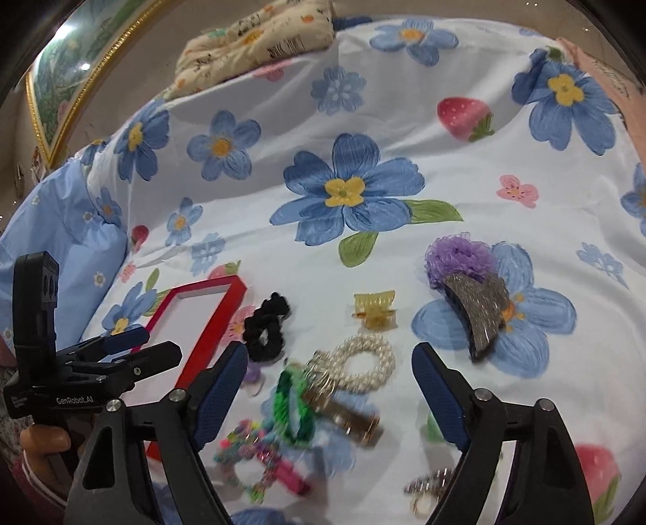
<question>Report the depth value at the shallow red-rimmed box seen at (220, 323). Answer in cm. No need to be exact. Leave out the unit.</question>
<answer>31</answer>
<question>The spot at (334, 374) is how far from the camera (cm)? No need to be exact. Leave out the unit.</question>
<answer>22</answer>
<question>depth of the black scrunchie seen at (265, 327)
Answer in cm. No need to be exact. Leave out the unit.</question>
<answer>27</answer>
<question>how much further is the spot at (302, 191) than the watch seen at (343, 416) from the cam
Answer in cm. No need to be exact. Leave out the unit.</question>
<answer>30</answer>
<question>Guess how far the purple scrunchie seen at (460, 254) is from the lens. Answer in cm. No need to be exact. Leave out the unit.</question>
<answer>24</answer>
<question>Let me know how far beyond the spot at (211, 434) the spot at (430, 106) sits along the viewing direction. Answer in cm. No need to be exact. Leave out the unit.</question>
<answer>30</answer>
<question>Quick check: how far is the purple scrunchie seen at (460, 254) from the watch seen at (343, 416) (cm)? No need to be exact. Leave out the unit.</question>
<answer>20</answer>
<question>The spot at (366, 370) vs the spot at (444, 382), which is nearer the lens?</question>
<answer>spot at (444, 382)</answer>
